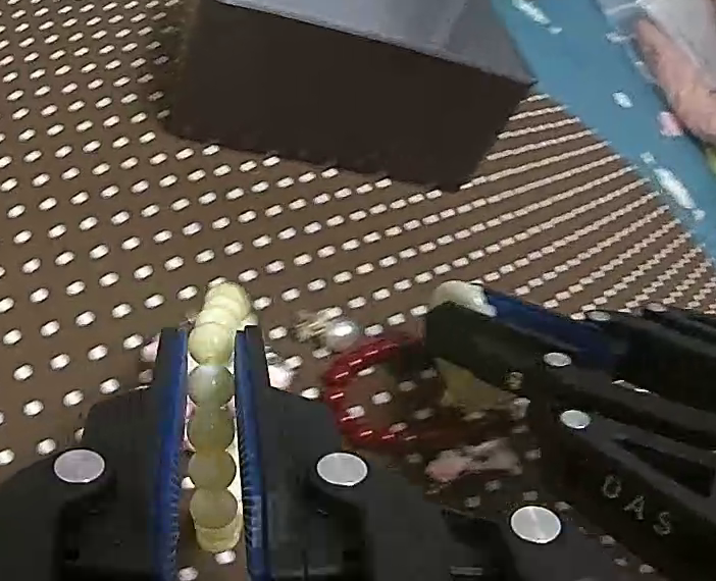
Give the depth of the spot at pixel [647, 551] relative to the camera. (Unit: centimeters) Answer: Roughly 11.3cm.
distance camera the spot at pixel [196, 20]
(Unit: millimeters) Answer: Maybe 203mm.
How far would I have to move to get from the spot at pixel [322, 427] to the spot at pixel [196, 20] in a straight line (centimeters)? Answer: Approximately 16.5cm.
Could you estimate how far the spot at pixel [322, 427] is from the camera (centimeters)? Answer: About 9.8cm from the camera.
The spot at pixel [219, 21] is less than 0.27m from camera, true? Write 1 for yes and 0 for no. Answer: 1
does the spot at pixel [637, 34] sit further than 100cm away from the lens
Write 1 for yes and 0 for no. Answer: 1
